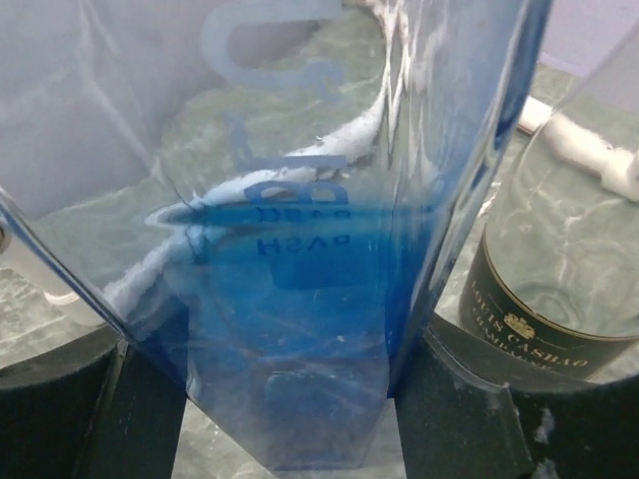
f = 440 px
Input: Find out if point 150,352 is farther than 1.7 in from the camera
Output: yep
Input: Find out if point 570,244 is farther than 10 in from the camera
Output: nope
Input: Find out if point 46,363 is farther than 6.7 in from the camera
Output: nope
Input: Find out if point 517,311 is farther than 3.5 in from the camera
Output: yep
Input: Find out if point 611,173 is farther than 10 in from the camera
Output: nope
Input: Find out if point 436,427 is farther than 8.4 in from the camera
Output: nope
